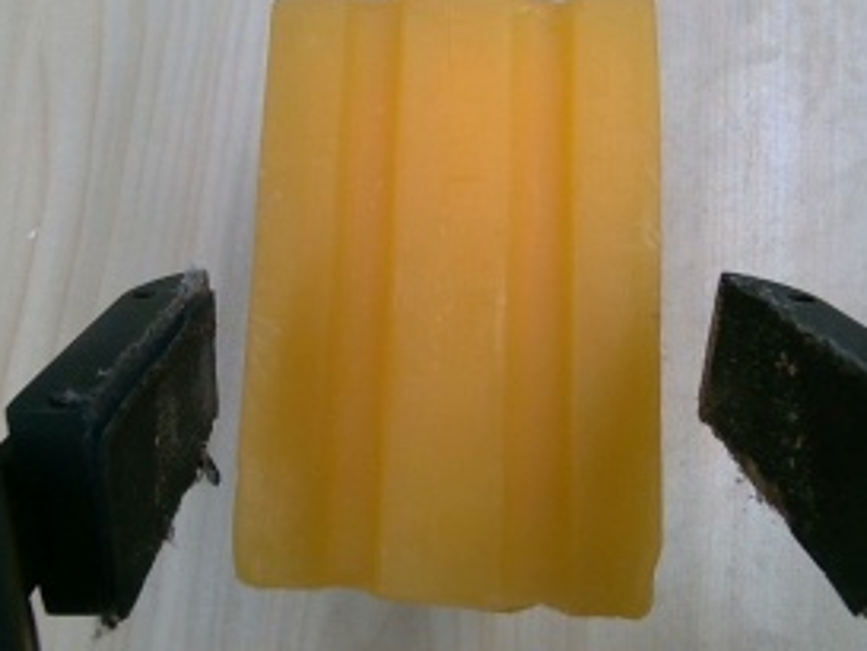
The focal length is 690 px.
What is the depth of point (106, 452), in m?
0.07
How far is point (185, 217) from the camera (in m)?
0.22
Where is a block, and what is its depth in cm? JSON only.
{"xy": [449, 319], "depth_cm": 11.5}
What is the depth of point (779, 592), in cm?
18.2
